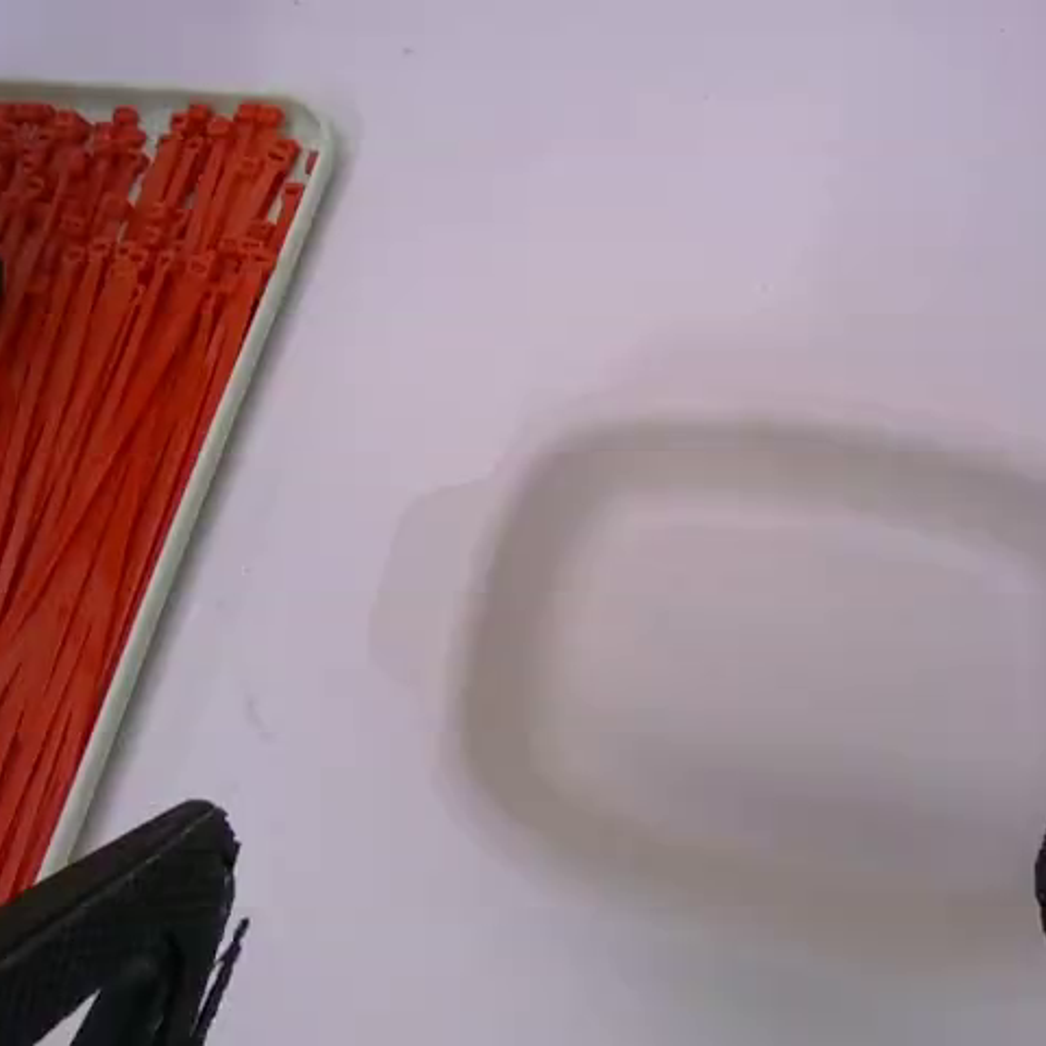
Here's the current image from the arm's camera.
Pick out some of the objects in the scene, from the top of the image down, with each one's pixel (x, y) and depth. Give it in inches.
red zip tie: [188, 162], 14.0 in
red zip tie: [157, 175], 14.0 in
red zip tie: [290, 192], 13.6 in

